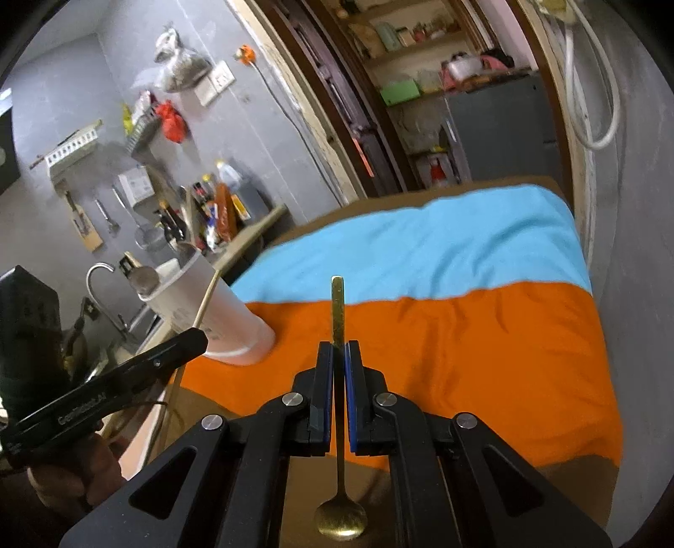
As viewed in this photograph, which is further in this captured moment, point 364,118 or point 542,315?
point 364,118

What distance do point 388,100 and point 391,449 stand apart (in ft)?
6.024

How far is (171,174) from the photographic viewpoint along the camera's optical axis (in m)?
0.913

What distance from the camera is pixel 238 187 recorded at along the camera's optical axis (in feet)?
2.436

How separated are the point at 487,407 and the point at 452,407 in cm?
2.4

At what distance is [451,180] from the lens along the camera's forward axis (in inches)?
54.86

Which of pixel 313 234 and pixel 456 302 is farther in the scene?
pixel 313 234

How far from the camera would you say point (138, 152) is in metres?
0.804

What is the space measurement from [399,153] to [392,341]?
1783 millimetres

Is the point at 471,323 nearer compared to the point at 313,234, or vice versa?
the point at 471,323

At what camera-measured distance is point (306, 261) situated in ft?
1.183

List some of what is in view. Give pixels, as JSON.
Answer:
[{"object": "small brass spoon", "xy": [339, 421]}]

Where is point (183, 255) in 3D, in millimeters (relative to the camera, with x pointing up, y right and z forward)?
(25, -144, 216)

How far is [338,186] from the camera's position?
0.739 metres

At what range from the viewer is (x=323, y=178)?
2.397ft

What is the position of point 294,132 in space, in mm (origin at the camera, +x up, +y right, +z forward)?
(430, -115, 653)

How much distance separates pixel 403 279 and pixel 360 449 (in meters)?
0.209

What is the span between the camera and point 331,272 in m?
0.322
